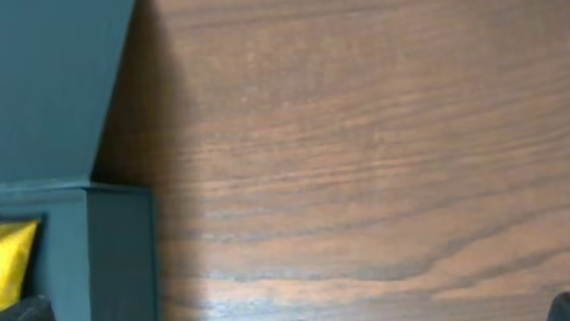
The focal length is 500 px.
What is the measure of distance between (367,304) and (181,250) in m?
0.129

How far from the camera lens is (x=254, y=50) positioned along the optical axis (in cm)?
34.8

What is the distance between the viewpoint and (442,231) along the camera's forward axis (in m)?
0.315

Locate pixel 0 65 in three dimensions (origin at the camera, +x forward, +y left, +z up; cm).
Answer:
(33.9, 19.1, 6.4)

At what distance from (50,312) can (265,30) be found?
279 mm

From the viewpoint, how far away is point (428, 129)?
0.322 m

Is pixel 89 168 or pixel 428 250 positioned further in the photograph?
pixel 428 250

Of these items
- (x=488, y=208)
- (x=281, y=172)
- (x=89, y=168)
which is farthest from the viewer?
(x=281, y=172)

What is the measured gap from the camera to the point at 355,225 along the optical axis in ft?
1.068

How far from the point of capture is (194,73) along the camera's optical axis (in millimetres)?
355

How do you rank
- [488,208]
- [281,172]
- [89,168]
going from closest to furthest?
[89,168]
[488,208]
[281,172]

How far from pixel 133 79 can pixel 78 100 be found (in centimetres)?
6.3

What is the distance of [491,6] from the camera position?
321mm

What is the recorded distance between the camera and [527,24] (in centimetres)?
31.5

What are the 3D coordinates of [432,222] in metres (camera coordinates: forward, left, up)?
(0.317, -0.094, -0.039)

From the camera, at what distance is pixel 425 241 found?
1.040ft

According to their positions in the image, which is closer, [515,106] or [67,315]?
[515,106]

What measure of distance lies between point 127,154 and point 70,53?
0.078 m

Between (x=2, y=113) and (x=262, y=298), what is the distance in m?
0.201

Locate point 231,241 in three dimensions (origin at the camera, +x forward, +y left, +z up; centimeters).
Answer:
(34.0, 3.6, -5.4)

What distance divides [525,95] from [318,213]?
5.96 inches

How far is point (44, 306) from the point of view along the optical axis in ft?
0.311

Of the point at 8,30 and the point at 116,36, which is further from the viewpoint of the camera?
the point at 8,30
